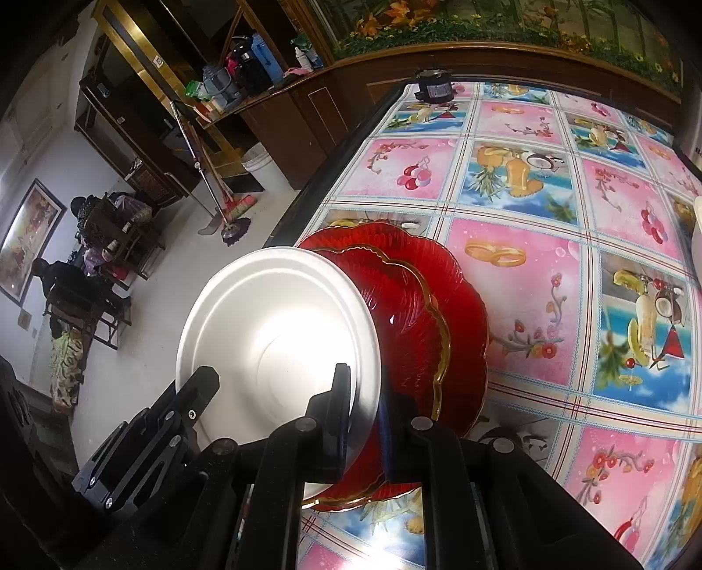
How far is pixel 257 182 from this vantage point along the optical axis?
187.0cm

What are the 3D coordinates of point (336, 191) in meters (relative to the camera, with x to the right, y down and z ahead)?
(-0.028, -0.138, 0.316)

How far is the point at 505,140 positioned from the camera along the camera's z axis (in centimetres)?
26.1

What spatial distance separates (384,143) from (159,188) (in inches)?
155.65

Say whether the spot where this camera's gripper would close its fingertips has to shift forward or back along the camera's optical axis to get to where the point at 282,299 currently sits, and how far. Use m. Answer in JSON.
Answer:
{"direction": "forward", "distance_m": 0.028}

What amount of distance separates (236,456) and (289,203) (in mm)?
1811

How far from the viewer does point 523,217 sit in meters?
0.21

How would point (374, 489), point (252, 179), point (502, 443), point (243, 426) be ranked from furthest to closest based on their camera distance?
point (252, 179) → point (243, 426) → point (374, 489) → point (502, 443)

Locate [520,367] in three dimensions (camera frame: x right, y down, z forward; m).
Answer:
(0.111, 0.045, 0.158)

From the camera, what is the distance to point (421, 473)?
0.07 m

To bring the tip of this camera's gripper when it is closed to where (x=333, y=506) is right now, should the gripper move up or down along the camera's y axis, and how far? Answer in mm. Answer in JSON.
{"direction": "down", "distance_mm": 61}

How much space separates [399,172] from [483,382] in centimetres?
25.9

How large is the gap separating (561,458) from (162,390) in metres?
1.96

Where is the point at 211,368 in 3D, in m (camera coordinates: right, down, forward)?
(-0.090, 0.040, 0.144)

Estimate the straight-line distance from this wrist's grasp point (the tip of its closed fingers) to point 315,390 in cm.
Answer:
3.9

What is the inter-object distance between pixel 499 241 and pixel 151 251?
3.35 m

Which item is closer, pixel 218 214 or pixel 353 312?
pixel 353 312

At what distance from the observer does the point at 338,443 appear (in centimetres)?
7.4

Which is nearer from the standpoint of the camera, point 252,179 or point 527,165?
point 527,165

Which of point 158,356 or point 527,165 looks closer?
point 527,165

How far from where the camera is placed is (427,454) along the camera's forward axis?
0.07 m

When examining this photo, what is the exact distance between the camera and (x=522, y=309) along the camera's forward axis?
0.574 feet

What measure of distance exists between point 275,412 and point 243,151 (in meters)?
2.09

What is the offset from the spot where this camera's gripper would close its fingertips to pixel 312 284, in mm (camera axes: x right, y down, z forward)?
(-25, -46, 10)

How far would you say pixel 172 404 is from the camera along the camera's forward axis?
112mm

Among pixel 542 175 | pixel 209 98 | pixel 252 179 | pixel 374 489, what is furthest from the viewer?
pixel 252 179

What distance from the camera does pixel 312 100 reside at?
1060mm
